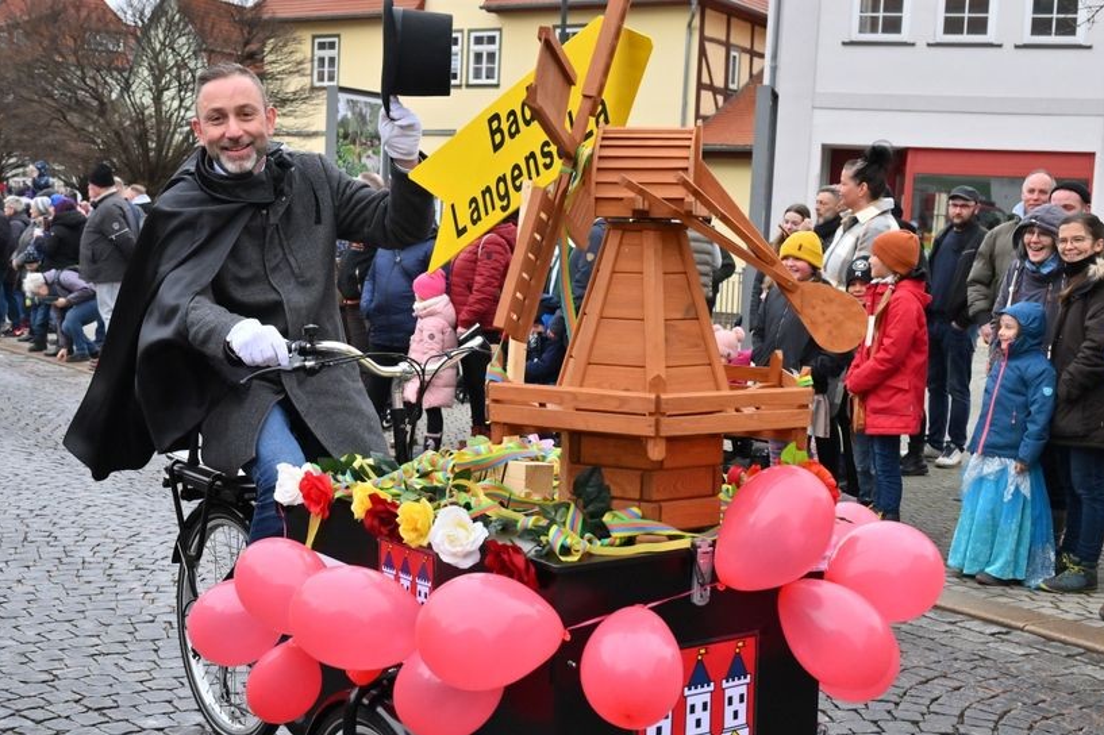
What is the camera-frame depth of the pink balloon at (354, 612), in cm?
353.1
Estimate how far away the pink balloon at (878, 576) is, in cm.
354.5
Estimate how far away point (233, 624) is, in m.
4.23
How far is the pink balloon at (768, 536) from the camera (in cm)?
330.7
